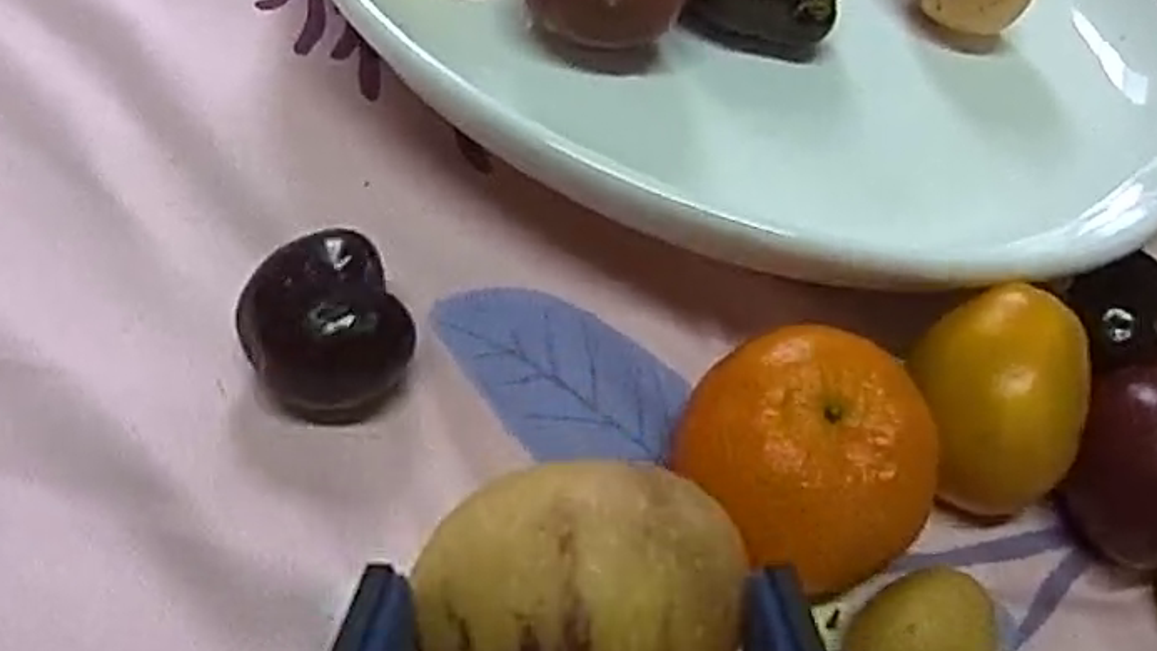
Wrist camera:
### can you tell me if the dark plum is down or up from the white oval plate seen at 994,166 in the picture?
Down

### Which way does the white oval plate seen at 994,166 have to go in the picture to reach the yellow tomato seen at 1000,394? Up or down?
Down

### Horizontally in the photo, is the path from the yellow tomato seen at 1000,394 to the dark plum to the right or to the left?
Left

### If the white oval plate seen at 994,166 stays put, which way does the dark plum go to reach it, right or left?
Right

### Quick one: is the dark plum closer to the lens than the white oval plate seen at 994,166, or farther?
Closer

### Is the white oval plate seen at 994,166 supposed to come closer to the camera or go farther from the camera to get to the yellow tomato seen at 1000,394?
Closer

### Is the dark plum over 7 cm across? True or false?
False

